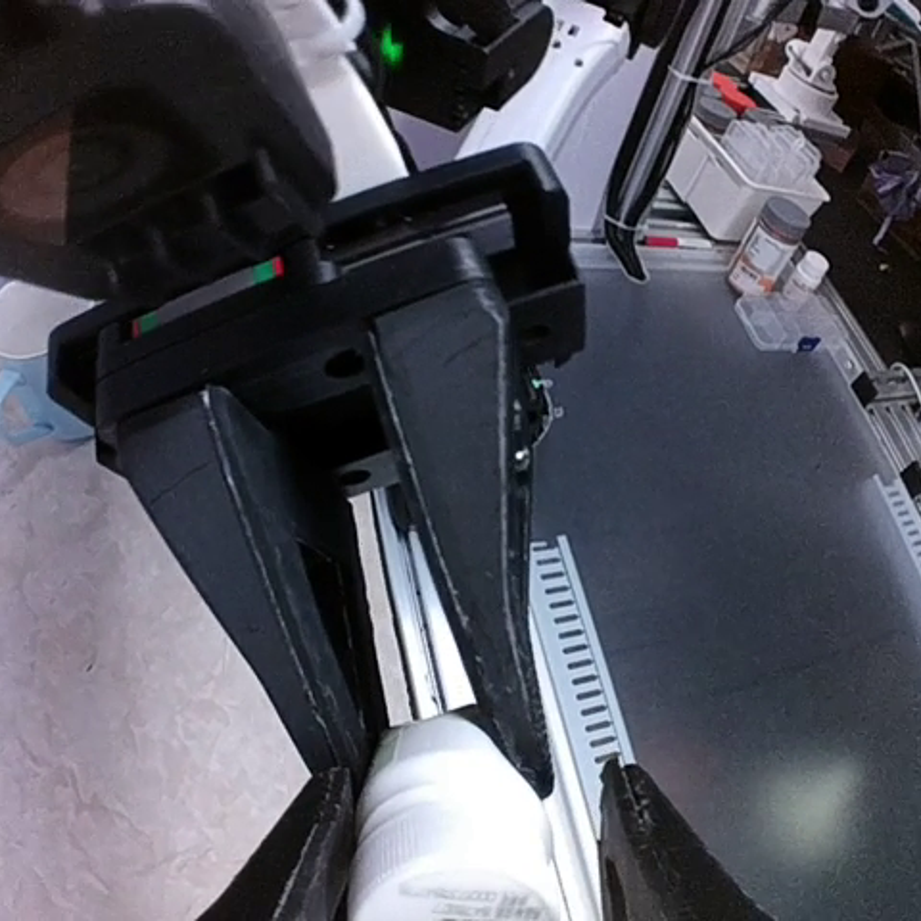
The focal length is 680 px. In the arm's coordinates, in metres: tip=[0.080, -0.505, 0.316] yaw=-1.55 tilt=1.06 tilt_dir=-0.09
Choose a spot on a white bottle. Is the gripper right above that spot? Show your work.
White bottle: pixel (453, 829)
Where the gripper would land: (478, 797)
Gap right in the image ≈ -0.007 m
Gap up in the image ≈ -0.006 m
Image right, in the arm's axes = (cos(yaw), sin(yaw)) = (cos(-1.55), sin(-1.55)) = (0.021, -1.000)
Image up, in the arm's axes = (-sin(yaw), cos(yaw)) = (1.000, 0.021)
Move = gap right · image right + gap up · image up = -0.007 · (0.021, -1.000) + (-0.006) · (1.000, 0.021) = (-0.006, 0.007) m
New position = tip + move = (0.080, -0.505) + (-0.006, 0.007) = (0.074, -0.498) m
Distance to move = √((-0.006)² + 0.007²) = 0.009 m
Lined up (within 0.02 m)? 0.009 < 0.02, so yes
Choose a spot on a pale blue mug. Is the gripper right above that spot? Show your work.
Pale blue mug: pixel (22, 315)
Where the gripper would land: (478, 797)
Gap right in the image ≈ -0.267 m
Gap up in the image ≈ 0.288 m
Image right, in the arm's axes = (cos(yaw), sin(yaw)) = (cos(-1.55), sin(-1.55)) = (0.021, -1.000)
Image up, in the arm's axes = (-sin(yaw), cos(yaw)) = (1.000, 0.021)
Move = gap right · image right + gap up · image up = -0.267 · (0.021, -1.000) + 0.288 · (1.000, 0.021) = (0.282, 0.273) m
New position = tip + move = (0.080, -0.505) + (0.282, 0.273) = (0.362, -0.232) m
Distance to move = √(0.282² + 0.273²) = 0.392 m
Lined up (within 0.02 m)? 0.392 ≥ 0.02, so no
